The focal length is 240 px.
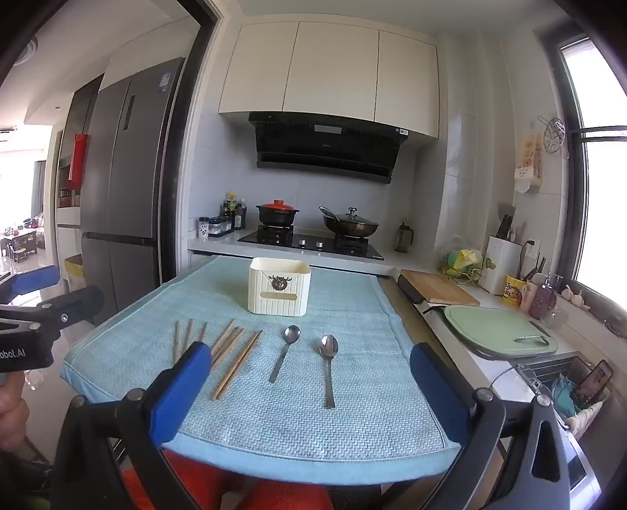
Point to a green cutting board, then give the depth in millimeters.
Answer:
[501, 332], 478 millimeters

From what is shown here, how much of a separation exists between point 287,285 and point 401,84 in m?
1.279

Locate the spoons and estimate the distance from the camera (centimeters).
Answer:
(291,335), 53.1 centimeters

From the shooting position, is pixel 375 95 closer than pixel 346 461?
No

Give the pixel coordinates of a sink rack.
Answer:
(564,385)

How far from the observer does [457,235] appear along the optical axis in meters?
1.077

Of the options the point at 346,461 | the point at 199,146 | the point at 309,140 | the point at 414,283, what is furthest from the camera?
the point at 309,140

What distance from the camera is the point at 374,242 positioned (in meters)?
1.623

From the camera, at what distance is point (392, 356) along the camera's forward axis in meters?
0.507

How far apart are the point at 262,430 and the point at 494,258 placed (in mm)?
1083

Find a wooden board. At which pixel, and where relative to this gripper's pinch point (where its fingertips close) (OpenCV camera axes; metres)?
(438, 288), offset (0.455, 0.024, 0.635)

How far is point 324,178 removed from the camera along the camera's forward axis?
153.1cm

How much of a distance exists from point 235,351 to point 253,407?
0.512ft

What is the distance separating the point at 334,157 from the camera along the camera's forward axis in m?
1.361

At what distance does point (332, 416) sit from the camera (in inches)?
13.09

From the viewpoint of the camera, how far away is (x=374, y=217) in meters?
1.578

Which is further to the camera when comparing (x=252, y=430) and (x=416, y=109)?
(x=416, y=109)

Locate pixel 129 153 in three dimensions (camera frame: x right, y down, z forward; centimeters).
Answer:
(-100.2, -65.3, 93.8)

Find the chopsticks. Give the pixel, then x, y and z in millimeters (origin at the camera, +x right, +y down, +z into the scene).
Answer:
[239, 361], at (-135, 173, 425)

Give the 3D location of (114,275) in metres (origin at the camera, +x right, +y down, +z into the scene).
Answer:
(-1.228, 0.028, 1.149)

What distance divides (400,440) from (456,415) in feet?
1.010

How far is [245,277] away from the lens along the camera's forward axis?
0.873 meters
